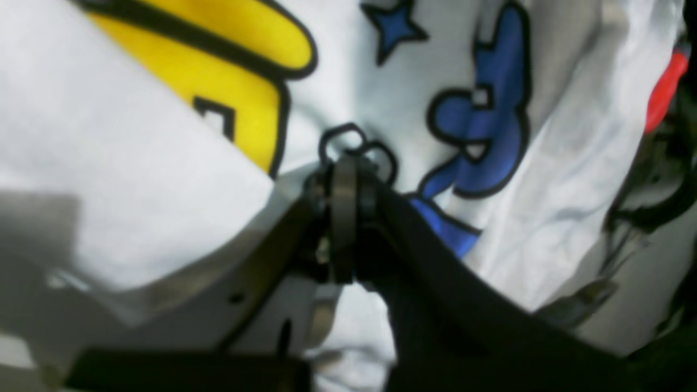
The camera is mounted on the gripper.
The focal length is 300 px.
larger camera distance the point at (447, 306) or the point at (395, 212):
point at (395, 212)
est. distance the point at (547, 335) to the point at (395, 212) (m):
0.04
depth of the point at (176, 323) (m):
0.05
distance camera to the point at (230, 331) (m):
0.05
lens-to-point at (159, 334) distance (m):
0.05
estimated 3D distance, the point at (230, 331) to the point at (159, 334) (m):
0.01
